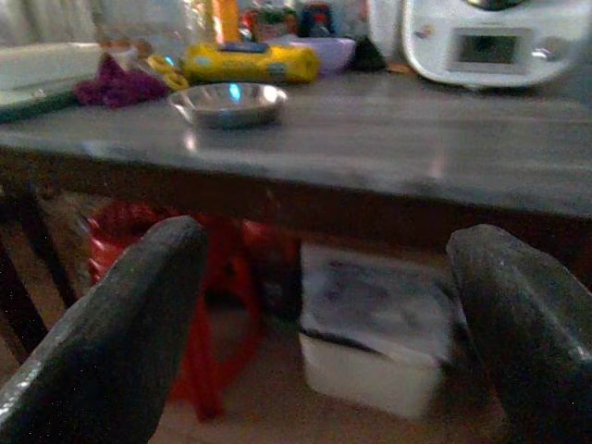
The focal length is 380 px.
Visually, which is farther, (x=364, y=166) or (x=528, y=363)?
(x=364, y=166)

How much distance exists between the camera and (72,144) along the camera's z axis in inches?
17.04

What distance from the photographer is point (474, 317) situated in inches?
3.44

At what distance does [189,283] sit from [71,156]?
440mm

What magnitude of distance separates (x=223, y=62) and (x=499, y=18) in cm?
46.4

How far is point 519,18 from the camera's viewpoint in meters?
0.592

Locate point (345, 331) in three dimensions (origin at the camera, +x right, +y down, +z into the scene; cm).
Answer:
(9.7, 23.4, 76.3)

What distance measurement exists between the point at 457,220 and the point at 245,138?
0.790 ft

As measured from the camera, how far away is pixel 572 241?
1.050 ft

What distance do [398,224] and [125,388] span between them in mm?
325

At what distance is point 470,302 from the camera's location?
89mm

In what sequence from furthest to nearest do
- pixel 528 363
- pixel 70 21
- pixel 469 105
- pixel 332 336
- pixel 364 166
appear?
pixel 70 21 → pixel 332 336 → pixel 469 105 → pixel 364 166 → pixel 528 363

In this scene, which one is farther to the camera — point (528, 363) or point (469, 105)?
point (469, 105)

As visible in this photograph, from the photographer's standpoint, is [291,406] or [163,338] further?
[291,406]

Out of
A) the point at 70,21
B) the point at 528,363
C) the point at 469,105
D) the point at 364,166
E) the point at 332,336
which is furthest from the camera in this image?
the point at 70,21

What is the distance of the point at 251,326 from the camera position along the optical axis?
969 mm

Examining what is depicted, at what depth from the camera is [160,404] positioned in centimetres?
7.1

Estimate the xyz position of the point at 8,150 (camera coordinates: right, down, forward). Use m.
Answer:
(-0.367, -0.085, 0.471)

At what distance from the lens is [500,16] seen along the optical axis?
60.1cm

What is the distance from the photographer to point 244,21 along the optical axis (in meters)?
0.830

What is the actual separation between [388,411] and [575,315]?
36.31 inches

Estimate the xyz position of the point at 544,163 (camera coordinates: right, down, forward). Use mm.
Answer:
(232, -51, 351)

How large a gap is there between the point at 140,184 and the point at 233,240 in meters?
0.395
